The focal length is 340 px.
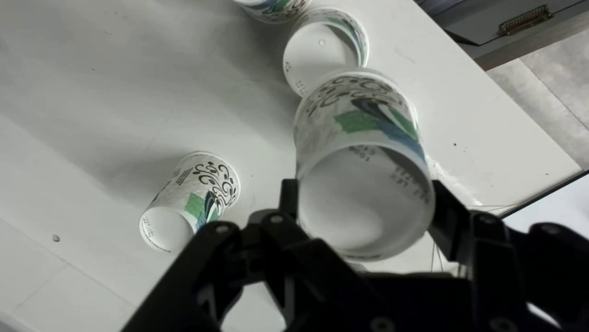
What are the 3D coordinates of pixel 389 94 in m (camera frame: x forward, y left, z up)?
(0.211, -0.058, 0.046)

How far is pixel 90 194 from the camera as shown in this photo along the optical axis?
47.3 centimetres

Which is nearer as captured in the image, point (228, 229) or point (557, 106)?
point (228, 229)

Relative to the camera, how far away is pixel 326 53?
265mm

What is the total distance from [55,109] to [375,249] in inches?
17.43

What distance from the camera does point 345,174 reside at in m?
0.167

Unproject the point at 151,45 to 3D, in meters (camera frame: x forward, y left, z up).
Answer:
(0.381, 0.164, 0.138)

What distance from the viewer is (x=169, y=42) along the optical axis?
0.377 meters

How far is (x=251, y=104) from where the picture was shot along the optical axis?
395 mm

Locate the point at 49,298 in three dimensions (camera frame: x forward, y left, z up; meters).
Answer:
(0.479, 0.351, -0.185)

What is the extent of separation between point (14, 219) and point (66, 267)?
0.340 ft

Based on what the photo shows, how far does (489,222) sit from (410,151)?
49 mm

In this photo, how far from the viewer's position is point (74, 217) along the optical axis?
0.493 metres

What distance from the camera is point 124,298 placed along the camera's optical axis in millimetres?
547

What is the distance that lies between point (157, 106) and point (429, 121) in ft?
1.049

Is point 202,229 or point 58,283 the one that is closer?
point 202,229

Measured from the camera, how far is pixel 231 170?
426mm

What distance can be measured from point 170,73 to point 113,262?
314 millimetres

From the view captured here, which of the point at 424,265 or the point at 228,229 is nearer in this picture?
the point at 228,229

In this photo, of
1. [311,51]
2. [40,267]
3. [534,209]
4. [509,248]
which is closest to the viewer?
[509,248]

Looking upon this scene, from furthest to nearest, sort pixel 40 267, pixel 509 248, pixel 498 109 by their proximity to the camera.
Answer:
pixel 40 267, pixel 498 109, pixel 509 248

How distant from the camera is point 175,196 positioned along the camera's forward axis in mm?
345

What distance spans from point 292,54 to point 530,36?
0.949 feet
